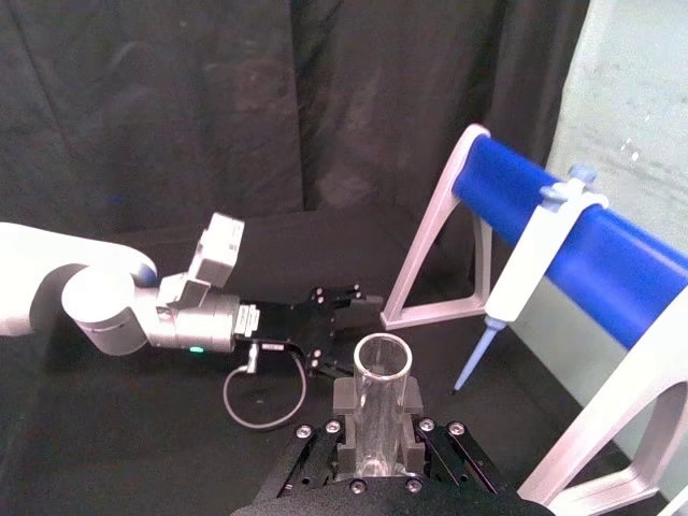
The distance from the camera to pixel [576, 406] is 48.6 cm.
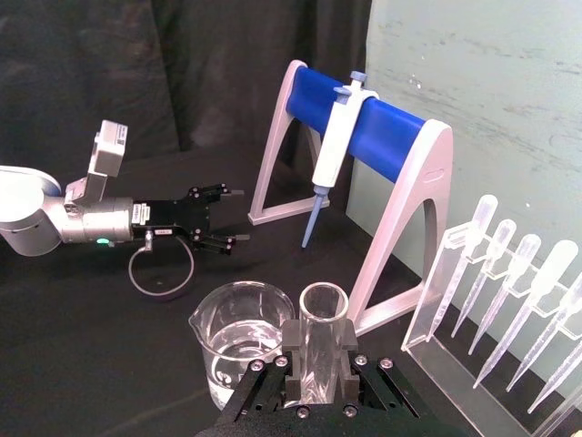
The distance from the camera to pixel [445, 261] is 36.0 cm.
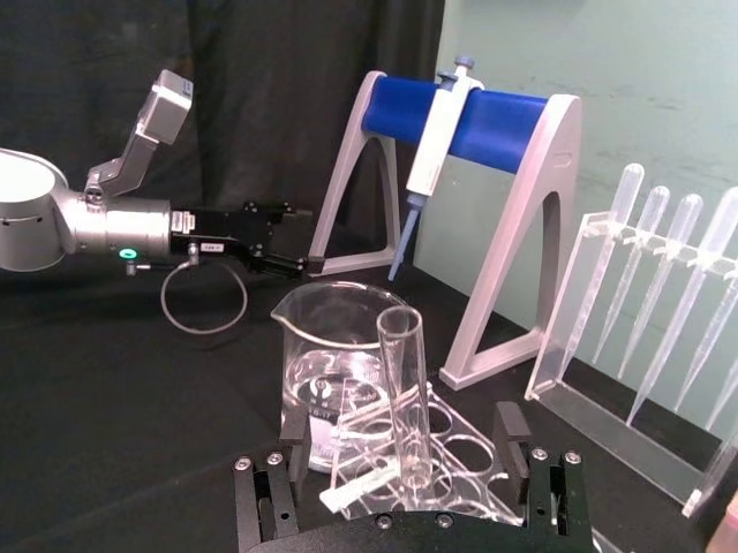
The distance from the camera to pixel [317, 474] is 33.1 cm.
